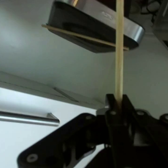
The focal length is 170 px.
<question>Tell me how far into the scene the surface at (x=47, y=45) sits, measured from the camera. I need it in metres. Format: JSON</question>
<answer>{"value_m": 0.704}</answer>
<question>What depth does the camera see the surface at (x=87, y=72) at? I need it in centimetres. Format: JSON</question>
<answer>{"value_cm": 88.7}</answer>
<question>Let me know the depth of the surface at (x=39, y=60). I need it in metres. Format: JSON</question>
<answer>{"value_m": 0.704}</answer>
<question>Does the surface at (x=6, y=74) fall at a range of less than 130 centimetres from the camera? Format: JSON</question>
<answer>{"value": true}</answer>
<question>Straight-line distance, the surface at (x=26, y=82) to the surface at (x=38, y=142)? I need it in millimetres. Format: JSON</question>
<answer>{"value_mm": 520}</answer>
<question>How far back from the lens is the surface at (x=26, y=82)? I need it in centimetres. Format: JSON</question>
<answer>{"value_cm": 58.4}</answer>
